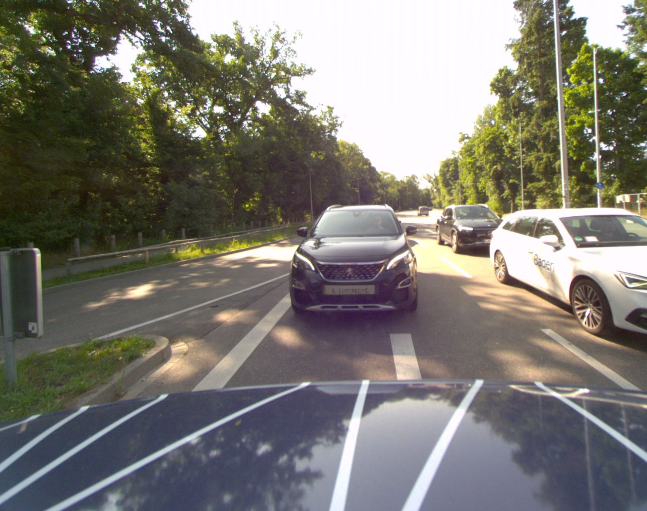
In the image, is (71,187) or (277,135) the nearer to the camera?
(71,187)

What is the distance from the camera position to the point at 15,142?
13141 millimetres

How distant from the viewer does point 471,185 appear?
62.8 meters

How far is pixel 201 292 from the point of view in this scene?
26.5ft

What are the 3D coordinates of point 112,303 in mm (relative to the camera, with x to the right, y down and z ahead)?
(-4378, 936, 7962)

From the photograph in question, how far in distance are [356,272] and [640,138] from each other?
34520mm

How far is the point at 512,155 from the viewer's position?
132 ft

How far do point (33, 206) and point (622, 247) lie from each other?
19.0 metres

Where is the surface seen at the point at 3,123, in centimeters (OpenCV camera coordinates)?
(-1167, -499, 1356)

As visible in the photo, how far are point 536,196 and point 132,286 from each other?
44.9 m

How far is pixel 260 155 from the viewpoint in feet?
99.0

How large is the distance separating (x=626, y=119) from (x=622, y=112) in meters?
0.67

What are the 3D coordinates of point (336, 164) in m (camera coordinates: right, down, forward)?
(1.63, -10.36, 37.32)

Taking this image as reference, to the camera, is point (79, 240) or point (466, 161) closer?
point (79, 240)

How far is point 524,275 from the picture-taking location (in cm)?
507

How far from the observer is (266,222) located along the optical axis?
1420 inches

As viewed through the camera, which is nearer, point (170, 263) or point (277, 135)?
point (170, 263)

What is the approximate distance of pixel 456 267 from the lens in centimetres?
876

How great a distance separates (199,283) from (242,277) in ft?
3.47

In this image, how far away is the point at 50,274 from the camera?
504 inches

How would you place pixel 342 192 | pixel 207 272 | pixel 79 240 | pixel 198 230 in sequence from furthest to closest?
1. pixel 342 192
2. pixel 198 230
3. pixel 79 240
4. pixel 207 272

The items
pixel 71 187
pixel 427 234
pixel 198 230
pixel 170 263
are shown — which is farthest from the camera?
pixel 198 230

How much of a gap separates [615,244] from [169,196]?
21583 millimetres
